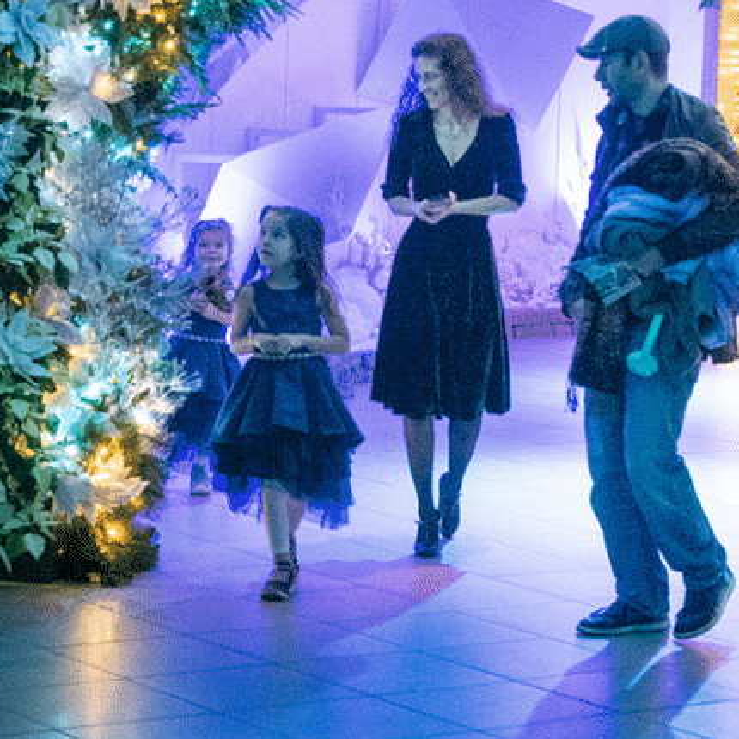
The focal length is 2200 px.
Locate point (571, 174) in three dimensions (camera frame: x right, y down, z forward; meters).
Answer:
(1.20, -1.16, 12.99)

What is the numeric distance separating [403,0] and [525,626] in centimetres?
613

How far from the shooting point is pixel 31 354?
5.52 m

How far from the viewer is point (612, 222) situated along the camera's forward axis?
5.30 metres

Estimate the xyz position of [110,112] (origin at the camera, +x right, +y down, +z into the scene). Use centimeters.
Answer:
(-70, -70, 592)

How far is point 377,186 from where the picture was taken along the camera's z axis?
10872mm

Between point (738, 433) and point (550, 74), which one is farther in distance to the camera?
point (550, 74)

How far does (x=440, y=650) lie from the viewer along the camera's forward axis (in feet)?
17.4

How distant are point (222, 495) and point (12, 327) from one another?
2337 millimetres

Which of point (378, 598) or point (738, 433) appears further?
point (738, 433)

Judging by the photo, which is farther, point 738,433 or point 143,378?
point 738,433

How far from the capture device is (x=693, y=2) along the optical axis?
1508cm

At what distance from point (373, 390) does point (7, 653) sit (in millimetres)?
1507

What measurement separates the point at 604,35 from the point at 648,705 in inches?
63.7

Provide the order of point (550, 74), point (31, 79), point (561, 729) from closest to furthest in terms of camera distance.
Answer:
point (561, 729), point (31, 79), point (550, 74)

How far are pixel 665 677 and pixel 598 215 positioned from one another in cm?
113

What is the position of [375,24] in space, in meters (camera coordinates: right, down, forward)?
(0.03, -1.76, 11.14)

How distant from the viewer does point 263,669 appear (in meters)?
5.08

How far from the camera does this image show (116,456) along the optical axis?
5.98 meters

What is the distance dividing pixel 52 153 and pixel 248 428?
34.4 inches

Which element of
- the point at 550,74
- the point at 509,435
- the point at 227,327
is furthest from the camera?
the point at 550,74

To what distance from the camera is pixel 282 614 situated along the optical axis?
5.67m

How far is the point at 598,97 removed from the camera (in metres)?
13.2
